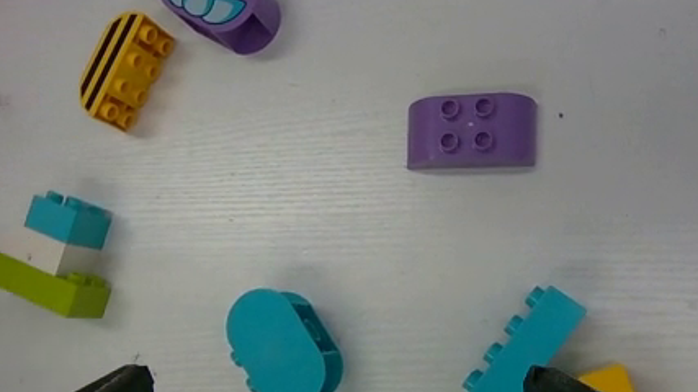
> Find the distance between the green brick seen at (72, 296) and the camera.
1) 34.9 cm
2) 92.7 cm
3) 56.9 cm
1
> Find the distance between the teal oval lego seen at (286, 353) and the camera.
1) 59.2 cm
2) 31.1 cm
2
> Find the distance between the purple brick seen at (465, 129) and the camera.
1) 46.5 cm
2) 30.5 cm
2
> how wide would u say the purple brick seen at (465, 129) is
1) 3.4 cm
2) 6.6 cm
1
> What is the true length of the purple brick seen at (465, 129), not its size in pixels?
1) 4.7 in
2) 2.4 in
2
